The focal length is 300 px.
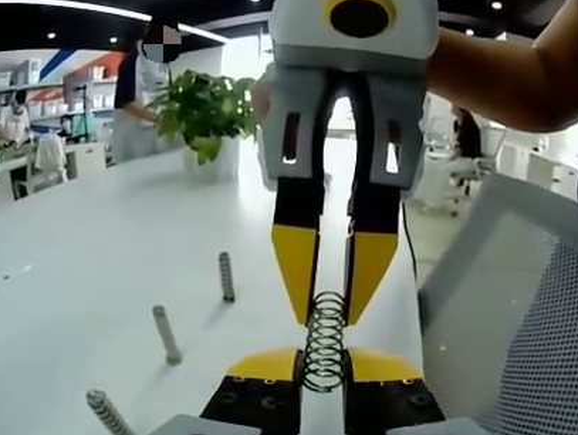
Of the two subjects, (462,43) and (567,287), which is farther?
(462,43)

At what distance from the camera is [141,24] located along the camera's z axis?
4188 millimetres

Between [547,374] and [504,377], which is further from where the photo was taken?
[504,377]

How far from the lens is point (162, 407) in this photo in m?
0.19

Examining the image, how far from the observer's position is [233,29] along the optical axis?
519.6 centimetres

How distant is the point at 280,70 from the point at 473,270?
0.26 m

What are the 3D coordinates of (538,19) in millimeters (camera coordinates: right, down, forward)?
(3669, -3052, 2582)

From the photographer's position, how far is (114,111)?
55.50 inches

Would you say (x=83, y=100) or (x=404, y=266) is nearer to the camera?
(x=404, y=266)

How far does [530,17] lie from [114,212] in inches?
212.54

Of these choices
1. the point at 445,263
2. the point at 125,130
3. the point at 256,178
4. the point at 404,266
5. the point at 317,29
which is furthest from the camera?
the point at 125,130

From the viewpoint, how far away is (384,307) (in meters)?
0.31

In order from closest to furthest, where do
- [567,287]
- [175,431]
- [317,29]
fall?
1. [175,431]
2. [317,29]
3. [567,287]

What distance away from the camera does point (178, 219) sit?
578 mm

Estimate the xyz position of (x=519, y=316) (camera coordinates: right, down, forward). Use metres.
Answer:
(0.181, 0.083, 0.180)

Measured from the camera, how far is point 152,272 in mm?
386

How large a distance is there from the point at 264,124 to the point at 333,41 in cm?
5.1

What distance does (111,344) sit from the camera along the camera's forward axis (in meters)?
0.25

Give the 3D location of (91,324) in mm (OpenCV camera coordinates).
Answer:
(-226, 119, 269)

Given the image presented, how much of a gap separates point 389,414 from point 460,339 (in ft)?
0.73

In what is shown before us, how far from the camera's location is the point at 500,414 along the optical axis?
0.14 meters

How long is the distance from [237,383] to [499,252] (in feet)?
0.87

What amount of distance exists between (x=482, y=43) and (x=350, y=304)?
0.27m
